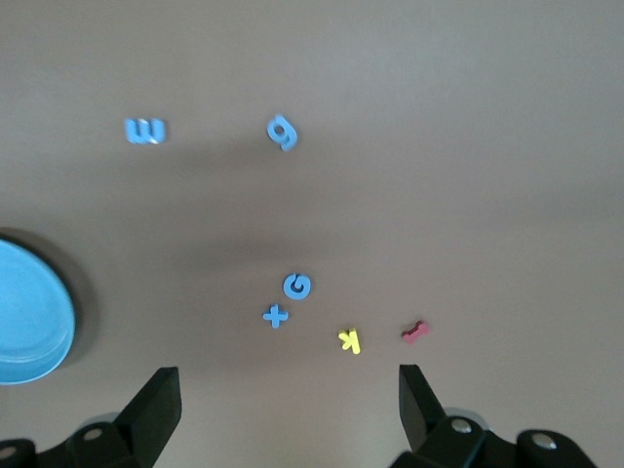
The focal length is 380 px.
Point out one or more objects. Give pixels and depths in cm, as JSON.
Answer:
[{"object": "blue plus", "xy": [276, 316], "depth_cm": 46.2}]

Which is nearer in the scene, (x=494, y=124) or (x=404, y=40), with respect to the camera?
(x=404, y=40)

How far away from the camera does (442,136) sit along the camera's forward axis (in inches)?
15.54

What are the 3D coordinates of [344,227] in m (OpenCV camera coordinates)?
(0.034, -0.009, 0.428)

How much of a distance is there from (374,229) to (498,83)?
0.195m

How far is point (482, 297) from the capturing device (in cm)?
45.6

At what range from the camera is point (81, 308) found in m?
0.464

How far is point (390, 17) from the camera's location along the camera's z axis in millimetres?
359

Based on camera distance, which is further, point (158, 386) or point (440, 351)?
point (440, 351)

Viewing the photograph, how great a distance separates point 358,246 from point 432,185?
0.346 ft

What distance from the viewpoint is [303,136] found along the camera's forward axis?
0.396 metres

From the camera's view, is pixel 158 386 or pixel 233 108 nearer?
pixel 158 386

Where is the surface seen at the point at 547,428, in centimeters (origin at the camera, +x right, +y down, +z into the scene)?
(32.6, 27.0, 52.2)

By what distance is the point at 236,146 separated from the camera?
400 millimetres

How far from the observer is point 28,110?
1.276ft

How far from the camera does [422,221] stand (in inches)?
16.74

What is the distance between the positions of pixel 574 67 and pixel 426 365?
0.373 meters

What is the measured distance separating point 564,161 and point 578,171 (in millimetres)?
21
